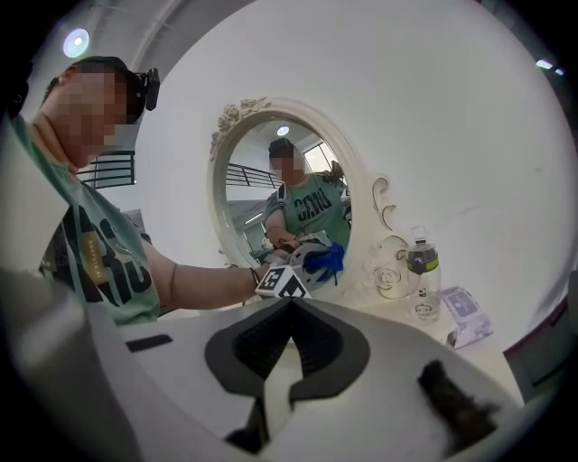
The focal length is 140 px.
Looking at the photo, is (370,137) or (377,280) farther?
(377,280)

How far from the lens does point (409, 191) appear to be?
229 mm

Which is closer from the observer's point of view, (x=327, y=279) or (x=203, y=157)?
(x=327, y=279)

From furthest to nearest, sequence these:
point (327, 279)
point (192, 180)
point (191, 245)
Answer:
point (191, 245)
point (192, 180)
point (327, 279)

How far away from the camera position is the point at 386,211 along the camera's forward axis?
0.852 feet

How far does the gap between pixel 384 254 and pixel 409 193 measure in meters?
0.15

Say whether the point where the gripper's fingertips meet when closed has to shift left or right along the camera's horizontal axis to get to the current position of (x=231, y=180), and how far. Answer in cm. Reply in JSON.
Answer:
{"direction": "left", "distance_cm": 22.3}

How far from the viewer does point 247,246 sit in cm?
51.9

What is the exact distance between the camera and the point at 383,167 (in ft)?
0.79

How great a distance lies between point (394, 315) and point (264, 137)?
635mm

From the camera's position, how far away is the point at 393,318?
25.1 centimetres

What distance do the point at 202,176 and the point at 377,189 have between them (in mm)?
599

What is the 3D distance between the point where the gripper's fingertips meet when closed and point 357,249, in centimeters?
25.4

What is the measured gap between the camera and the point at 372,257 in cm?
29.3

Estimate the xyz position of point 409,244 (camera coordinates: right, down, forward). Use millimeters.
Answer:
(268, 28, 251)

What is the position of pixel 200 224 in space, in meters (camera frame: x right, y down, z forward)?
(-0.413, -0.034, 0.553)

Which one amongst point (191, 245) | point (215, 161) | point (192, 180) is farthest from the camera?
point (191, 245)

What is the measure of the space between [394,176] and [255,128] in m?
0.44

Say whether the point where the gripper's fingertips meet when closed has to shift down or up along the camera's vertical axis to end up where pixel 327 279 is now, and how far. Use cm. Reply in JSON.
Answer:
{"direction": "down", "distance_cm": 7.6}

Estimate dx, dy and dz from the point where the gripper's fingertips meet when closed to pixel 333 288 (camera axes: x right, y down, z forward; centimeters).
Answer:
(12.7, 10.6, 25.0)

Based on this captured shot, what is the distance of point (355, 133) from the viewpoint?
24.3 cm

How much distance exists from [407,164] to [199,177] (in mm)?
689

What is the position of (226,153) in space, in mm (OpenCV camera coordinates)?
(-237, -286, 433)

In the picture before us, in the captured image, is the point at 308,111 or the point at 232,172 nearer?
the point at 308,111

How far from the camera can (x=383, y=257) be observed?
284 millimetres

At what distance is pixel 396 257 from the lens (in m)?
0.27

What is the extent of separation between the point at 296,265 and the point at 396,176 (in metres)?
0.29
